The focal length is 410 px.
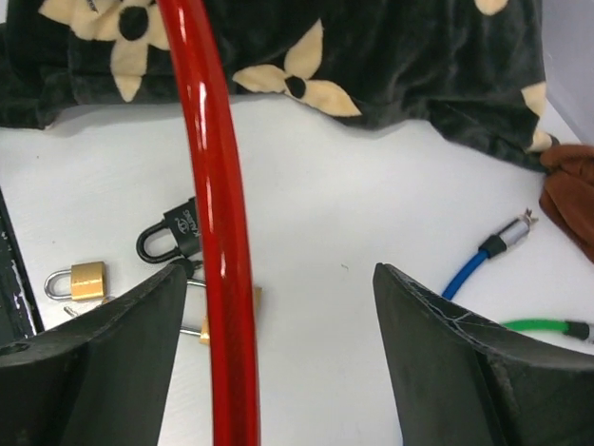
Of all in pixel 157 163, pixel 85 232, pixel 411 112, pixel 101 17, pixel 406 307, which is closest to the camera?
pixel 406 307

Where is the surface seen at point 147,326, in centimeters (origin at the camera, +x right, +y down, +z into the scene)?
(-3.9, 2.7, 10.7)

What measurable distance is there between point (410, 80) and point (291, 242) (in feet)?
0.76

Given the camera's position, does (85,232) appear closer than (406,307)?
No

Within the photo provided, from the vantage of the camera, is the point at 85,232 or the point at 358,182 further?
the point at 358,182

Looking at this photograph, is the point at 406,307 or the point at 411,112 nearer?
the point at 406,307

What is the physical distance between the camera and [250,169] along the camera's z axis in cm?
48.8

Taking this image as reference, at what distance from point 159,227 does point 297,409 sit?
23.3 centimetres

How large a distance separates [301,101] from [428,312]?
0.45 m

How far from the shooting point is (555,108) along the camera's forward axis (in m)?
0.62

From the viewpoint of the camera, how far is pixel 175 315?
13.5 centimetres

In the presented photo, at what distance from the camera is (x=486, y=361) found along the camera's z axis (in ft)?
0.23

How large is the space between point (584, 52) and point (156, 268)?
0.62 meters

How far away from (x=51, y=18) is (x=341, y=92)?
1.028 ft

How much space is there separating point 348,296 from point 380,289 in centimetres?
31.3

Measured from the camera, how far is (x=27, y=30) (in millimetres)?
408

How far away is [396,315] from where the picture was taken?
4.85 inches

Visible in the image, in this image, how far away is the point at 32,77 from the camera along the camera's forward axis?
452mm

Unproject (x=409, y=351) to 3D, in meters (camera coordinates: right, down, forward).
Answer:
(0.030, 0.035, 0.111)

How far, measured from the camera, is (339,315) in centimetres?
44.1

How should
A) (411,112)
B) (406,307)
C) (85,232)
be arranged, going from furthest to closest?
(411,112) → (85,232) → (406,307)

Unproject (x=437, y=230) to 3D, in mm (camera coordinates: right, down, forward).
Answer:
(167, 9, 494)

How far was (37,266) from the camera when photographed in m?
0.41
